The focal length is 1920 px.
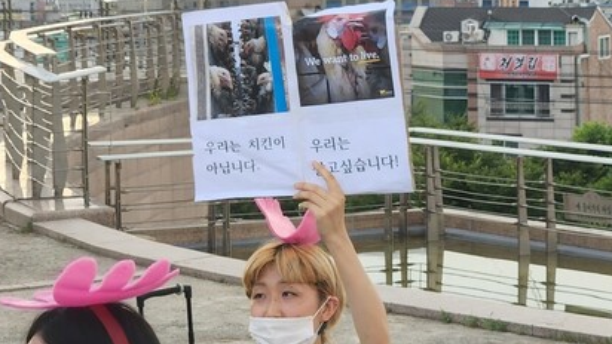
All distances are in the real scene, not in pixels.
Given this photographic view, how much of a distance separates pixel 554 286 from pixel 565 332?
301cm

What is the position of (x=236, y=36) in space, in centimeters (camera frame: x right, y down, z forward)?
(-18, -36, 515)

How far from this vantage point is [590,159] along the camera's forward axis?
12.4 meters

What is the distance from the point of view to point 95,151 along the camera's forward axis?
16646 mm

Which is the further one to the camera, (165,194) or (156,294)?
(165,194)

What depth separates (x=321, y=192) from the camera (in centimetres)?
442

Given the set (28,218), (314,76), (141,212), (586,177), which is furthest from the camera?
(586,177)

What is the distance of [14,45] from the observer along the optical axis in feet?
54.8

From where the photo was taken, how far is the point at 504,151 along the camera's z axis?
13742 millimetres

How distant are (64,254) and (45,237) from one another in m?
0.76

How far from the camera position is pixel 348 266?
4152 mm

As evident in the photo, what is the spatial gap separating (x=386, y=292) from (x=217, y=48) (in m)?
5.74

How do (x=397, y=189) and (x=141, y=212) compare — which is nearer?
(x=397, y=189)

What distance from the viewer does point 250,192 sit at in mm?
5007

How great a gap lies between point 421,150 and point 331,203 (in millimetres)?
19125

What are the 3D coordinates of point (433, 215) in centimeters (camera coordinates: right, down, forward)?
(93, 32, 1399)

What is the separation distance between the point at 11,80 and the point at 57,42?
2466 mm

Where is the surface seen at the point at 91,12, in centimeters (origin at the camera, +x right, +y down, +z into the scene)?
(-266, -198, 2391)

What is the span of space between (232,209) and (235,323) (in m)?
7.11

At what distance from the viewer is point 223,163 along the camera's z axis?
202 inches

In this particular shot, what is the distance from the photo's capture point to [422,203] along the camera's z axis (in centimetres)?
1516

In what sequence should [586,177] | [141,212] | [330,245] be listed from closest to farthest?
[330,245] < [141,212] < [586,177]
